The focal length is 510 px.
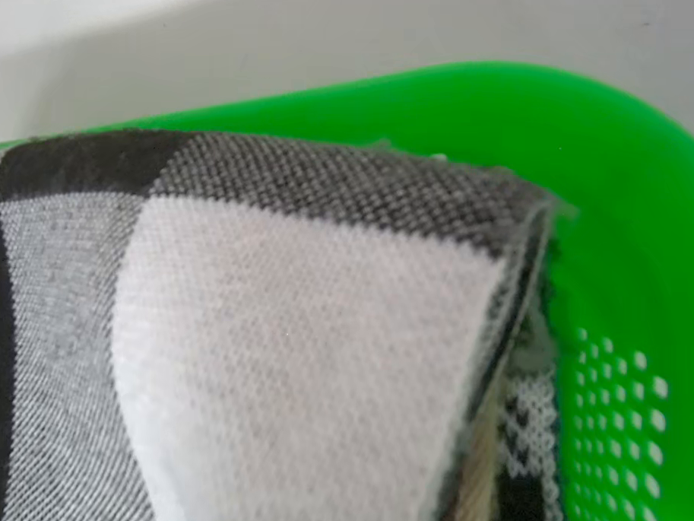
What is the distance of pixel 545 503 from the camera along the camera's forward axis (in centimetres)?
17.9

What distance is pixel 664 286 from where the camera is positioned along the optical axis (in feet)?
0.461

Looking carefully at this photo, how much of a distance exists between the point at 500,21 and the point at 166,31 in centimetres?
15.9

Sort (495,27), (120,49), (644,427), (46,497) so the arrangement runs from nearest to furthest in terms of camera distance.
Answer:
(46,497) < (644,427) < (495,27) < (120,49)

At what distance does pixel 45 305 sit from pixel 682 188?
0.501 ft

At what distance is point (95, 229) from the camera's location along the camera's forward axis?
0.350 ft

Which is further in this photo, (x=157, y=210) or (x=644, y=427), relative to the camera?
(x=644, y=427)

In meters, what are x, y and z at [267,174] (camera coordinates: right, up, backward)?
(-0.015, 0.015, -0.094)

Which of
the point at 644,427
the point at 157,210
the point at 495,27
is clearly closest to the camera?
the point at 157,210

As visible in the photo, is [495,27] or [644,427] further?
[495,27]

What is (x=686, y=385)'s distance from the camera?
13.9cm

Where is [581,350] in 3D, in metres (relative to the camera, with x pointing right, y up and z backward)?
(0.071, -0.027, -0.175)

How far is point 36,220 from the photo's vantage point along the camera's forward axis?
0.117m

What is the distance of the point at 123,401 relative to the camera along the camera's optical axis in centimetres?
9.5

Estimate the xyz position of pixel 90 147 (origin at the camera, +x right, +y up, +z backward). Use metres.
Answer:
(-0.061, 0.025, -0.114)

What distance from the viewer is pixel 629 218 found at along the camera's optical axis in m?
0.142

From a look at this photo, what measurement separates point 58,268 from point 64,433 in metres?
0.043

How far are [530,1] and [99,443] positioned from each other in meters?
0.210

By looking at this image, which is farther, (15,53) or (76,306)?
(15,53)

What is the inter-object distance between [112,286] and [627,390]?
0.141 metres

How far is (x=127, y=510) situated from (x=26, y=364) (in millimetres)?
46

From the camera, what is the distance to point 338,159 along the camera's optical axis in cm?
9.1

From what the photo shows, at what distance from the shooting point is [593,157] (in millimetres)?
139
